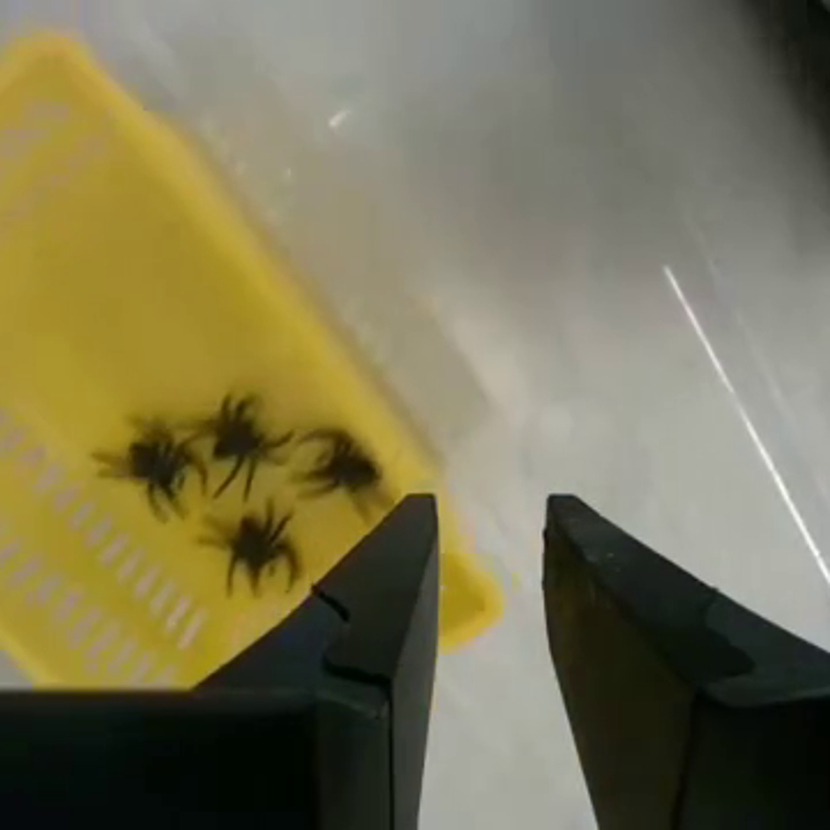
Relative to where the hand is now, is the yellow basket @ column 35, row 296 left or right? Left.
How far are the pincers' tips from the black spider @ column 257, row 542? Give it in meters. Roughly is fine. About 0.14 meters.
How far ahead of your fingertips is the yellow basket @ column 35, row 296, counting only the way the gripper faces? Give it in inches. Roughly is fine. About 4 inches.
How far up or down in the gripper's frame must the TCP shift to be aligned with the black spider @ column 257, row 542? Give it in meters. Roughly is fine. Down by 0.06 meters.
